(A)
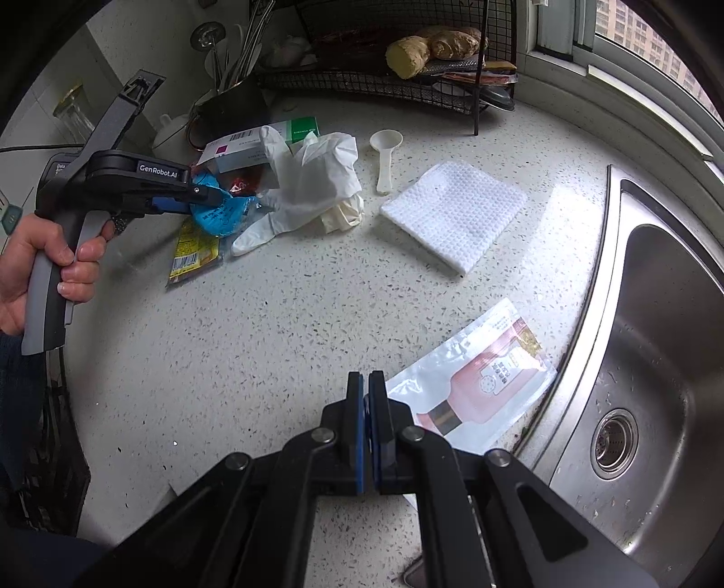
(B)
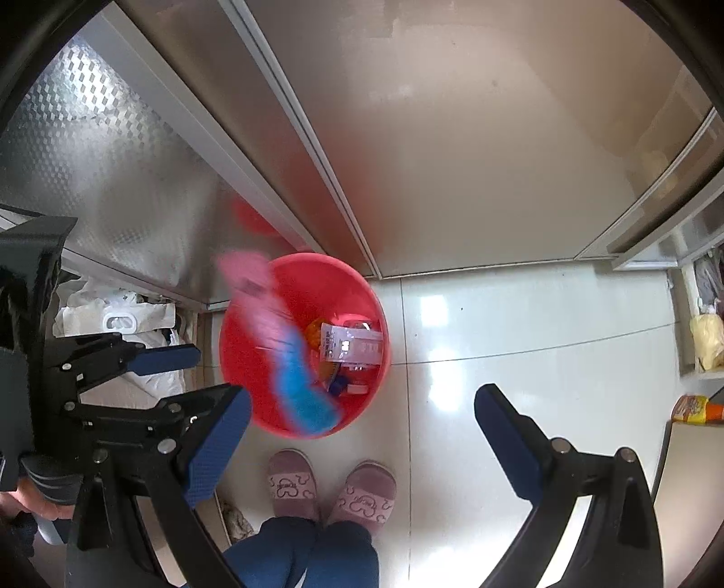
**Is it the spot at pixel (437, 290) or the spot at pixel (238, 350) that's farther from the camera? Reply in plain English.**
Of the two, the spot at pixel (437, 290) and the spot at pixel (238, 350), the farther is the spot at pixel (437, 290).

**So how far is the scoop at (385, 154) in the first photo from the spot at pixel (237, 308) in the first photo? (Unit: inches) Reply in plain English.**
The distance of the scoop at (385, 154) in the first photo from the spot at pixel (237, 308) in the first photo is about 6.7 in.

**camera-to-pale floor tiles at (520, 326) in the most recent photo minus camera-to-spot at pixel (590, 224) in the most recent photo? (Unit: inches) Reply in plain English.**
The distance from the camera to the pale floor tiles at (520, 326) in the most recent photo minus the distance to the spot at pixel (590, 224) in the most recent photo comes out to 7.0 in.

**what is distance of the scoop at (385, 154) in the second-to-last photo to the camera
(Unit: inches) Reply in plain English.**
The camera sees the scoop at (385, 154) in the second-to-last photo at a depth of 8.1 in.

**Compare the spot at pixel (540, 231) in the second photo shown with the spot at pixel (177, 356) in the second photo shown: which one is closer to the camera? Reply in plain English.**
Between the spot at pixel (540, 231) in the second photo shown and the spot at pixel (177, 356) in the second photo shown, the one more in the foreground is the spot at pixel (177, 356) in the second photo shown.

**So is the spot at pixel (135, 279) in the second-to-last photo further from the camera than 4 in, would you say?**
Yes.

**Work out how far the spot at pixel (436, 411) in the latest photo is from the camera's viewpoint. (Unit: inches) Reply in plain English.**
The depth at the spot at pixel (436, 411) in the latest photo is 17.5 in.

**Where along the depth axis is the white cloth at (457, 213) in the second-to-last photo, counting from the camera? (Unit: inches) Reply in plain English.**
The estimated depth of the white cloth at (457, 213) in the second-to-last photo from the camera is 6.8 in.

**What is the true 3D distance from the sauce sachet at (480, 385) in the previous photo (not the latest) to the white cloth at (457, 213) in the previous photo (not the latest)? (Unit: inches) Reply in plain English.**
The distance of the sauce sachet at (480, 385) in the previous photo (not the latest) from the white cloth at (457, 213) in the previous photo (not the latest) is about 4.4 in.

